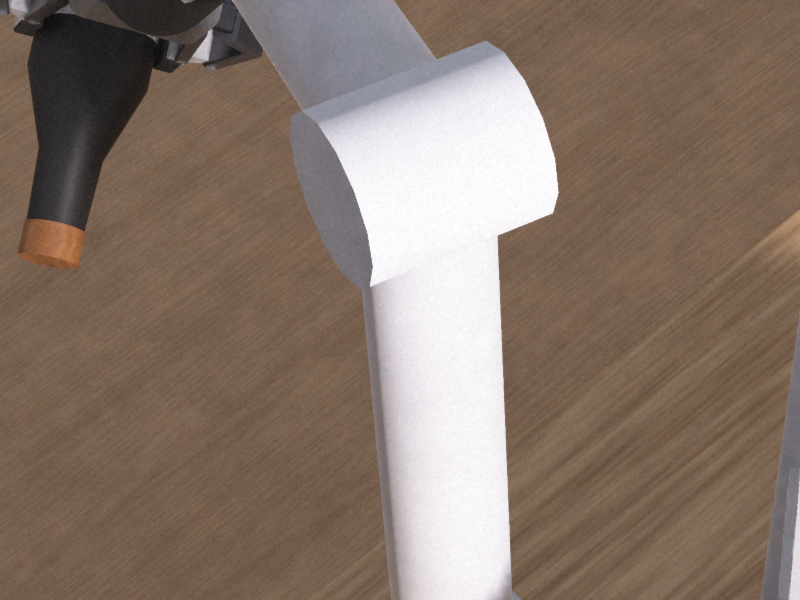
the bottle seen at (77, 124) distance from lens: 136 cm
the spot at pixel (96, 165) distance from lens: 137 cm
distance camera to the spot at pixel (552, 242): 242 cm
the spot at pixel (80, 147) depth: 136 cm
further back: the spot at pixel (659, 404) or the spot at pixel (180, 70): the spot at pixel (180, 70)
